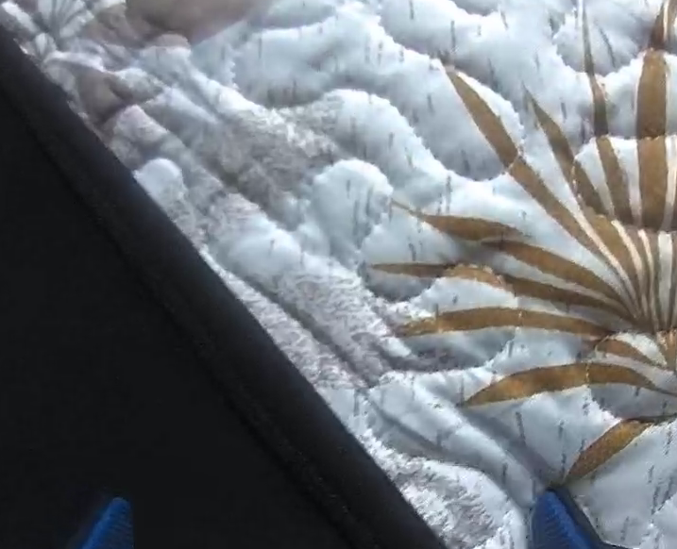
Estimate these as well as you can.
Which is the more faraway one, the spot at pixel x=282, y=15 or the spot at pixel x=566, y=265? spot at pixel x=282, y=15
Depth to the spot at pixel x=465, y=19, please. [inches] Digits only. 4.8
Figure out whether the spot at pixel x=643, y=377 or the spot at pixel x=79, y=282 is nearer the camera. spot at pixel x=643, y=377
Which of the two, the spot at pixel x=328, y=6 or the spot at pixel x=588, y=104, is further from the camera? spot at pixel x=328, y=6
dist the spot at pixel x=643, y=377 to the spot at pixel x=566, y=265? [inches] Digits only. 1.1
